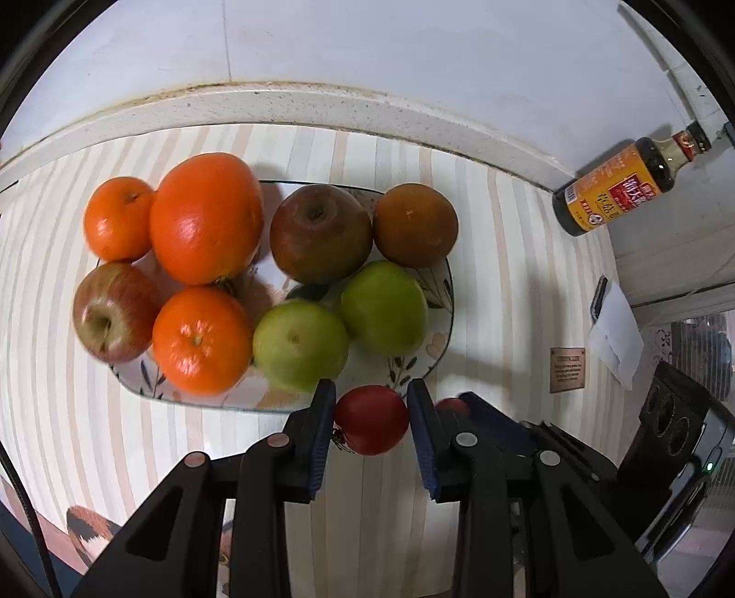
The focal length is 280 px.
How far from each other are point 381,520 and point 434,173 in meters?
0.323

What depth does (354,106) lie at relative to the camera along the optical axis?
20.3cm

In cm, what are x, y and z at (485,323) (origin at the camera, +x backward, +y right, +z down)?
(-23.9, 10.5, 0.9)

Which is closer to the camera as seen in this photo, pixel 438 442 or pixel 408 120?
pixel 438 442

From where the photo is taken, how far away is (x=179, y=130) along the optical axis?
18.8 cm

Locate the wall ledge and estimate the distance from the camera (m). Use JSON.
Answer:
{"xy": [322, 103], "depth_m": 0.197}

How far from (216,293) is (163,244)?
0.042 metres

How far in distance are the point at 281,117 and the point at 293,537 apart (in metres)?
0.372

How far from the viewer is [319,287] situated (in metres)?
0.196

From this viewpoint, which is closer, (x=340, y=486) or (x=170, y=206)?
(x=170, y=206)

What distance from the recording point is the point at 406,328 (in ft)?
0.534

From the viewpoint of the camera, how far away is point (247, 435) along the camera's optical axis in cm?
17.9

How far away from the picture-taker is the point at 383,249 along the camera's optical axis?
0.171 metres

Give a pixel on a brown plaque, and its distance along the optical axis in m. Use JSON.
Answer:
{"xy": [568, 370], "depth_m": 0.264}

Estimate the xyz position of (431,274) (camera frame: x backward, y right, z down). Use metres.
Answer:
(-0.205, 0.046, -0.028)

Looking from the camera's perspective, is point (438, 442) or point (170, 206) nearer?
point (438, 442)

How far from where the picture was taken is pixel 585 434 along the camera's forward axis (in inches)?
10.45

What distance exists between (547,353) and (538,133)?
240mm

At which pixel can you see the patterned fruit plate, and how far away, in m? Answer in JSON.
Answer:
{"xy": [440, 294], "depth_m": 0.204}

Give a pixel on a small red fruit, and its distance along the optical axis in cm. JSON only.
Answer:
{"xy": [371, 420], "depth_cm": 11.2}

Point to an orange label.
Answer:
(620,193)

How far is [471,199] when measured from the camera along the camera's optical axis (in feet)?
0.835
